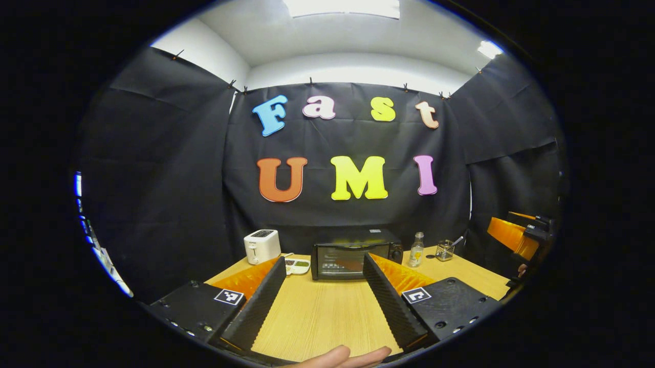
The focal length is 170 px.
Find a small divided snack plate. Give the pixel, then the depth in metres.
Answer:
[298,266], 0.658 metres

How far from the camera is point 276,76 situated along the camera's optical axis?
1086 mm

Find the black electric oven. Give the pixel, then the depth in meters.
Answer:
[353, 254], 0.530 meters

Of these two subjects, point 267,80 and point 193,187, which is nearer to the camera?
point 193,187

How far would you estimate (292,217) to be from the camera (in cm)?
92.5

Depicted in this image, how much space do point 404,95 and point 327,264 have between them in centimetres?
139.0

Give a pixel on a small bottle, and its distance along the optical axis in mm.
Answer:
(418, 249), 564 mm

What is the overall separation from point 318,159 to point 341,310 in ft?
2.894

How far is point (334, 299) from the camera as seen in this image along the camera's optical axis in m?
0.418

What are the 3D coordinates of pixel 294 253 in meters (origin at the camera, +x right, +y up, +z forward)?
(-0.185, -0.453, 0.901)

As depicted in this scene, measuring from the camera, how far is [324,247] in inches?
21.05

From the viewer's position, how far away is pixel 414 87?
3.348ft

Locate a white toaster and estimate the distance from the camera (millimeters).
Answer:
(262, 245), 645 millimeters

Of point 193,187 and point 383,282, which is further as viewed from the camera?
point 193,187

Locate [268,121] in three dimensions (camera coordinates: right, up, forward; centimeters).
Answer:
(-38.3, 51.0, 98.7)

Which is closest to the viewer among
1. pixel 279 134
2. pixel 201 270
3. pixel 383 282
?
pixel 383 282

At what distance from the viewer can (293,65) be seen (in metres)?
1.099

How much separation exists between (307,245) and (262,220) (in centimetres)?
32.1

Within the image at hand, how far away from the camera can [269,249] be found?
0.683m

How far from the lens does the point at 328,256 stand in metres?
0.536

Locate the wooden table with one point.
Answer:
(317, 317)

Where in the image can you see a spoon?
[458, 240]

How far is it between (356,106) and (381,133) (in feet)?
0.952
